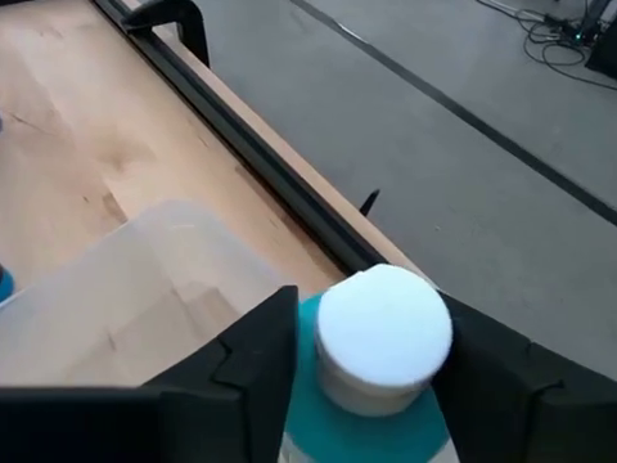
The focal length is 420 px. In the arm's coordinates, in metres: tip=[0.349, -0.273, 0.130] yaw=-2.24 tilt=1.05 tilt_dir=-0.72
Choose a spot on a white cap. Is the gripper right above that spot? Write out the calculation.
White cap: at (383, 328)
Spot straight below the gripper: (362, 304)
Offset right in the picture ≈ 0.000 m
Offset up in the picture ≈ -0.016 m
Picture right, in the arm's axes = (cos(yaw), sin(yaw)) = (cos(-2.24), sin(-2.24)) = (-0.620, -0.784)
Picture up, in the arm's axes = (-sin(yaw), cos(yaw)) = (0.784, -0.620)
Move = offset right × picture right + offset up × picture up = 0.000 × (-0.620, -0.784) + (-0.016) × (0.784, -0.620) = (-0.013, 0.010) m
Target = tip + move = (0.349, -0.273) + (-0.013, 0.010) = (0.336, -0.263) m
Distance to move = √((-0.013)² + 0.010²) = 0.016 m
Lined up (within 0.02 m)? 0.016 < 0.02, so yes
